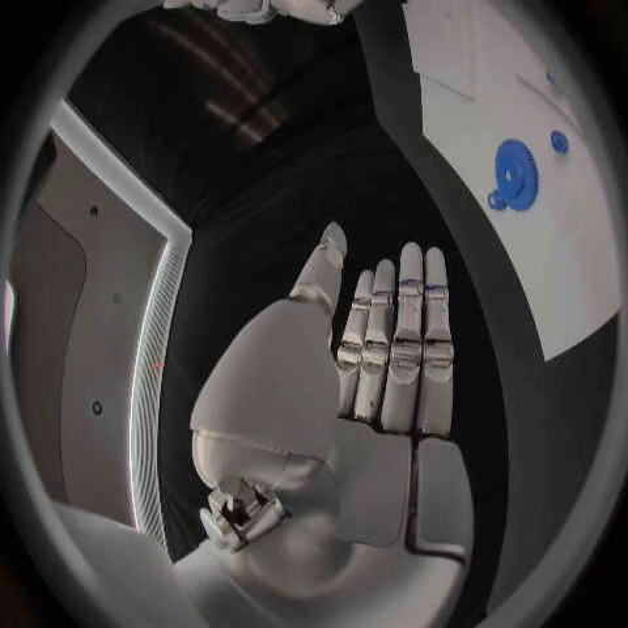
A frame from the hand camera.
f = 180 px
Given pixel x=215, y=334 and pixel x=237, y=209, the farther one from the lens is pixel x=237, y=209.
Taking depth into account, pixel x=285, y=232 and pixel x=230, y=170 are 34.3 in apart.
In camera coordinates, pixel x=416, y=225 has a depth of 28.5 in.
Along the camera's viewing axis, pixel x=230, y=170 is 50.6 in out.
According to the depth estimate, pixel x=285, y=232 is 41.4 in from the camera.
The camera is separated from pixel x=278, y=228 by 43.0 in.
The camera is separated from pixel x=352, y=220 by 34.6 in.
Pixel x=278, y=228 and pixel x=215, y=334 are 27.8 in apart.
